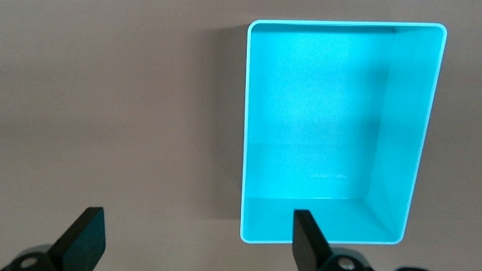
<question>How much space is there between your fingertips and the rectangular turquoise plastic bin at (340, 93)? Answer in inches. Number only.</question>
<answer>15.7</answer>
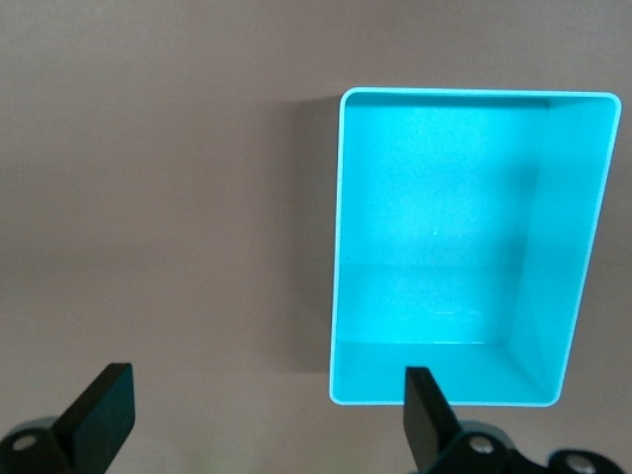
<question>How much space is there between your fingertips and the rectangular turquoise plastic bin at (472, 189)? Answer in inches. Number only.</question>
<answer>16.0</answer>
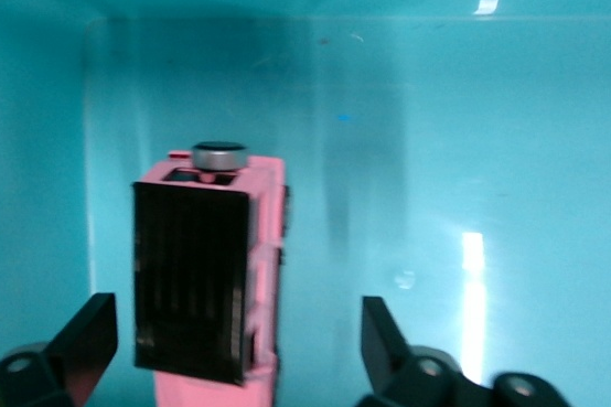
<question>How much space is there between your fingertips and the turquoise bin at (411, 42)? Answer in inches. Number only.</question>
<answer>5.0</answer>
